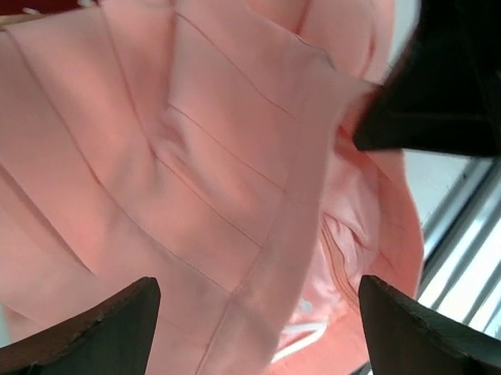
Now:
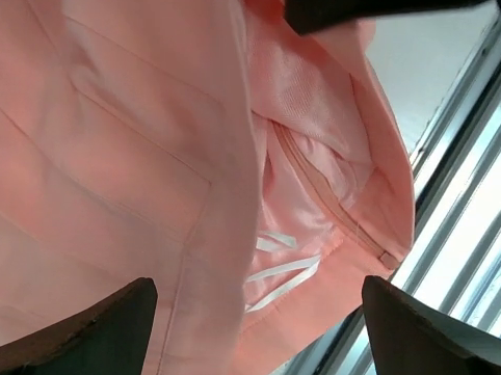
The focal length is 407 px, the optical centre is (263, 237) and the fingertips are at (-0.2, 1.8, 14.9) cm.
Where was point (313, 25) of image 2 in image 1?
[372, 146]
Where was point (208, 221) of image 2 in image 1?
[255, 278]
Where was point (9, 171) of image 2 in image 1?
[85, 213]
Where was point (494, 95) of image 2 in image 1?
[472, 210]
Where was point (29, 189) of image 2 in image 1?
[98, 232]
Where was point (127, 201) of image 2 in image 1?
[185, 253]
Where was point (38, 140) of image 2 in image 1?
[113, 191]
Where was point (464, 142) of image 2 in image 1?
[446, 245]
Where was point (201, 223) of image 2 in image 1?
[248, 279]
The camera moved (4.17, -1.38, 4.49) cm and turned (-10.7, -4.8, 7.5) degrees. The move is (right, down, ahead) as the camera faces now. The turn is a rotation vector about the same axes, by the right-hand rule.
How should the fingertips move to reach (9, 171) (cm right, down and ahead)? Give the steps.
In image 1: (85, 213)
Lens distortion: small
Without the rotation = (85, 213) rotated by (10.7, 4.8, -7.5) degrees = (114, 159)
Disparity in x = 114 - 9 = 105 px
Pixels from centre = 114 - 263 = -149 px
Depth = (focal length * move right - pixels from centre * move ahead) / disparity = (407 * 4.17 - (-149) * 4.49) / 105 = (1697.19 - (-669.01)) / 105 = 2366.2 / 105 = 22.5 cm
Right of the camera = (x - centre x) * depth / focal length = (9 - 263) * 22.5 / 407 = -14.0 cm
Down from the camera = (y - centre y) * depth / focal length = (171 - 237) * 22.5 / 407 = -3.6 cm
From the fingertips = (right, down, depth) - fingertips = (-14.0, -3.6, 22.5) - (-0.2, 1.8, 14.9) = (-13.8, -5.4, 7.6) cm
Is that point where the fingertips would close? no
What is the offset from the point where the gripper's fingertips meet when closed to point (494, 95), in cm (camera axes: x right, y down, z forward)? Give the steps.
In image 1: (472, 210)
Lens distortion: small
Without the rotation = (472, 210) rotated by (10.7, 4.8, -7.5) degrees = (515, 96)
Disparity in x = 515 - 494 = 21 px
Pixels from centre = 515 - 263 = 252 px
Depth = (focal length * move right - pixels from centre * move ahead) / disparity = (407 * 4.17 - 252 * 4.49) / 21 = (1697.19 - 1131.48) / 21 = 565.71 / 21 = 26.9 cm
Right of the camera ≈ 15.4 cm
Down from the camera ≈ -9.5 cm
From the fingertips = (right, down, depth) - fingertips = (15.4, -9.5, 26.9) - (-0.2, 1.8, 14.9) = (15.6, -11.3, 12.0) cm
Is that point where the fingertips would close? no
